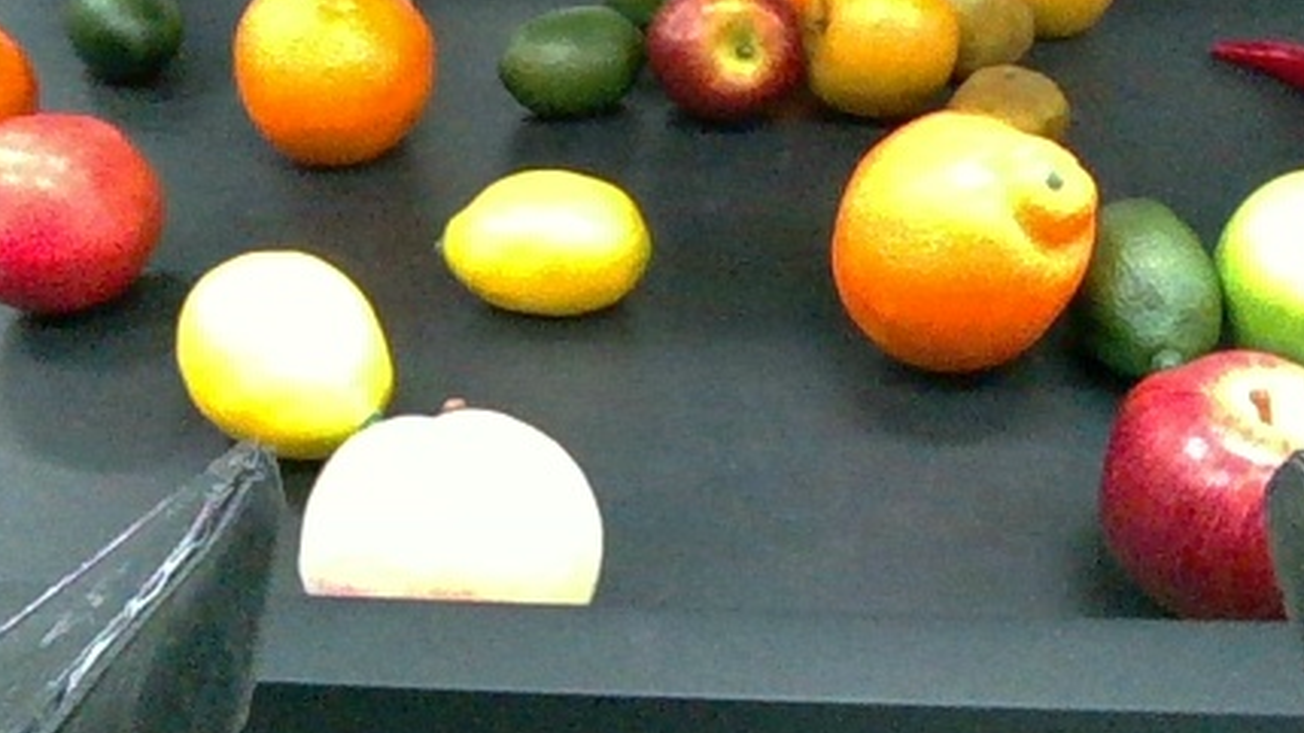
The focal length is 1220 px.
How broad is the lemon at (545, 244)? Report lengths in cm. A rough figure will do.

6

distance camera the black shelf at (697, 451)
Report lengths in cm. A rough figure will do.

43

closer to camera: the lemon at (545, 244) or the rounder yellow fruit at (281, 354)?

rounder yellow fruit

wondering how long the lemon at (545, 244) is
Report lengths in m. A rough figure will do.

0.09

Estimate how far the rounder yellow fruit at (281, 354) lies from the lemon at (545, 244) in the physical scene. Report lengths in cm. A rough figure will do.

11

